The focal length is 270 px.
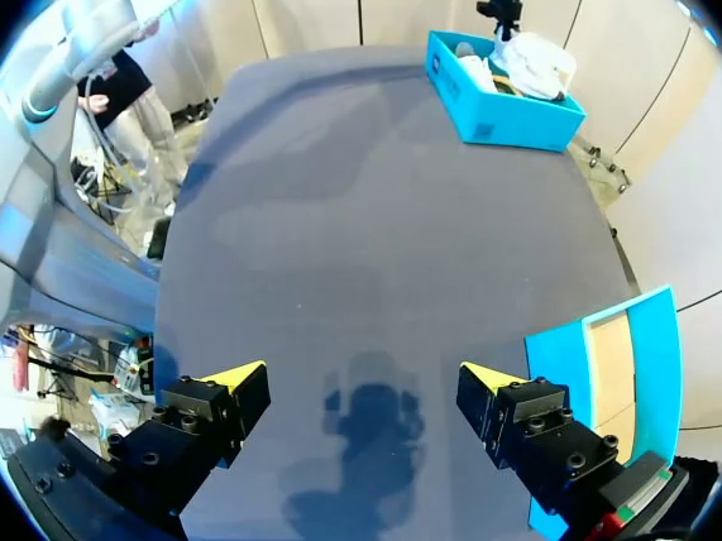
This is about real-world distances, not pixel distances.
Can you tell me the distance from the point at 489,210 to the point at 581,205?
26.5 centimetres

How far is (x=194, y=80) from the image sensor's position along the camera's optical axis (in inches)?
58.12

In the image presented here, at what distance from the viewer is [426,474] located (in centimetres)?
29.3

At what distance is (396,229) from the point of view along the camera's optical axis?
1.404ft

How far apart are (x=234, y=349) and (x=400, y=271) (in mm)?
287

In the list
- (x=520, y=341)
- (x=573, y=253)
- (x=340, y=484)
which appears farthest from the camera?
(x=573, y=253)

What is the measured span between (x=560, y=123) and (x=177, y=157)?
5.964 feet

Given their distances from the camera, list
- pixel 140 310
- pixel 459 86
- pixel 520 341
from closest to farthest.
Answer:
1. pixel 520 341
2. pixel 459 86
3. pixel 140 310

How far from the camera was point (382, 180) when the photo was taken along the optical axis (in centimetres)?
46.5

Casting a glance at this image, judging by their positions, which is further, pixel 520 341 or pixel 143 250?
pixel 143 250

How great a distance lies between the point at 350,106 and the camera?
553 millimetres

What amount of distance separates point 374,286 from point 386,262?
42 mm

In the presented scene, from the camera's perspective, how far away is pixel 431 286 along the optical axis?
39.2cm

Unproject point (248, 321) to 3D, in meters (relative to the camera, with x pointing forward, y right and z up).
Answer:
(0.386, -0.176, -0.080)

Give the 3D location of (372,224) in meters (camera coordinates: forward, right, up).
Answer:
(0.434, 0.019, 0.076)

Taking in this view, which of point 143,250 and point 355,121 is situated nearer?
point 355,121

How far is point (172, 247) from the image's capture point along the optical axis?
44.3 cm

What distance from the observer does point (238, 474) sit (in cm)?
29.6

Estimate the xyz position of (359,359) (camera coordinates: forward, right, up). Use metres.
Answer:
(0.360, -0.002, -0.125)

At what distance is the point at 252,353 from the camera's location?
36.8 cm

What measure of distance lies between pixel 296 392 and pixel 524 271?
0.41 m

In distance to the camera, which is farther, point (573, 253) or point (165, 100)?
point (165, 100)

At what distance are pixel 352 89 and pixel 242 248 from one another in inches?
19.65
